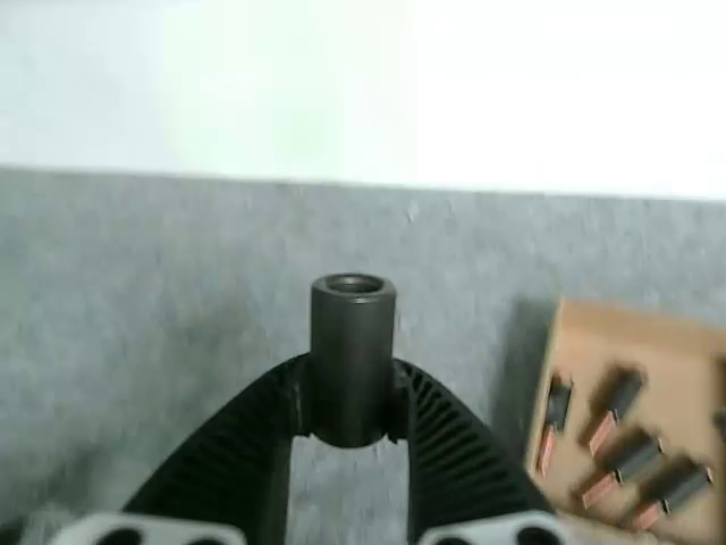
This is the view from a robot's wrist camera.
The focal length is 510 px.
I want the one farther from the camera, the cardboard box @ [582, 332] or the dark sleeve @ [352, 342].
The cardboard box
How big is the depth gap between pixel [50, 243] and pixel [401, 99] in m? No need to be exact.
0.10 m
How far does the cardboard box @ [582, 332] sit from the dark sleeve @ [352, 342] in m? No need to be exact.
0.35 m
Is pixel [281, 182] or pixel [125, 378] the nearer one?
Pixel [125, 378]
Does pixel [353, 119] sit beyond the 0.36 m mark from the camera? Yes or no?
Yes
